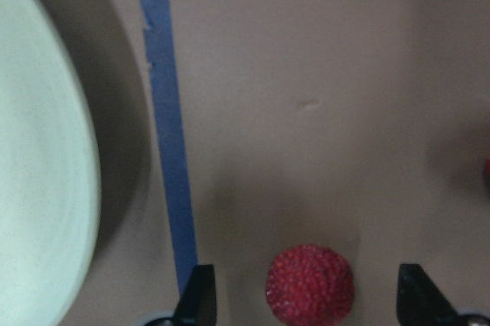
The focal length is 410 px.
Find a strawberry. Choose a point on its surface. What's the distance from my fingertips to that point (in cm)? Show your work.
Where the fingertips would meet: pixel (306, 284), depth: about 15.9 cm
Strawberry: pixel (310, 287), depth: about 14.5 cm
Ahead = object depth - fingertip depth = 14.5 - 15.9 = -1.4 cm
Right of the fingertips: about 0.0 cm
Down from the fingertips: about -0.3 cm
Distance = sqrt(ahead^2 + right^2 + down^2) = sqrt((-1.4)^2 + 0.0^2 + (-0.3)^2) = 1.4 cm
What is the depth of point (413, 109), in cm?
13.9
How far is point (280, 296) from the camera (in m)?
0.147
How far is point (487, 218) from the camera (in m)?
0.153
